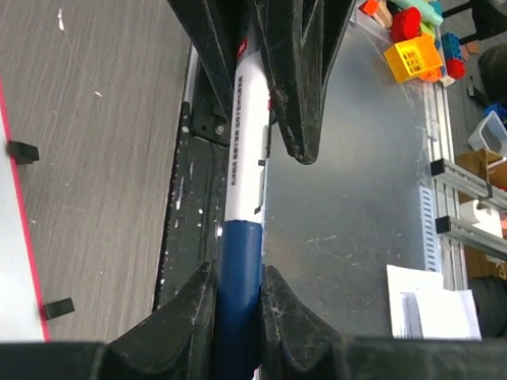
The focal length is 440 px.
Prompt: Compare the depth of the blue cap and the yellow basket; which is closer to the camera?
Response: blue cap

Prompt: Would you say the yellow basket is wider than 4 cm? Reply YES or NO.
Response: YES

